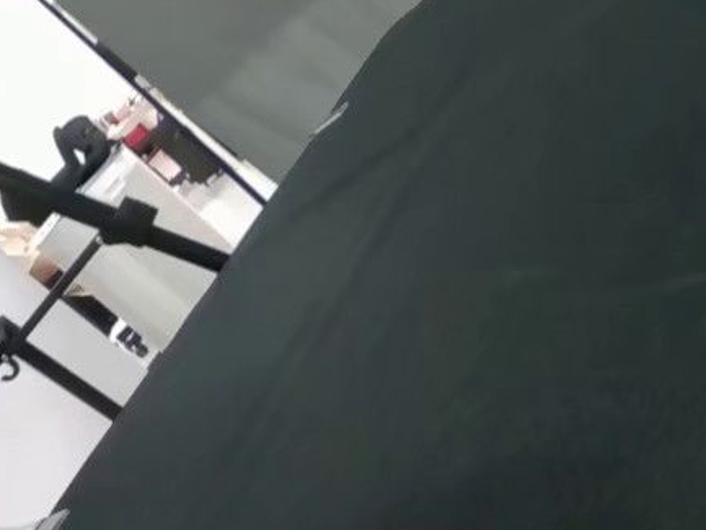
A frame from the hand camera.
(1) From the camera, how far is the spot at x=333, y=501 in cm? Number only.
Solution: 34.9
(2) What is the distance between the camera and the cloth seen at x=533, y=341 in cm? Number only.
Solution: 32.1
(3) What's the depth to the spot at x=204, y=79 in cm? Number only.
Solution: 246.6
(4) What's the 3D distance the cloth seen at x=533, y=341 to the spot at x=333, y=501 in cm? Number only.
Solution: 9.1
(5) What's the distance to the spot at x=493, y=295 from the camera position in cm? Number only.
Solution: 36.7
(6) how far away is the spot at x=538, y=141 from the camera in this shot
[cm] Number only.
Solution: 44.5
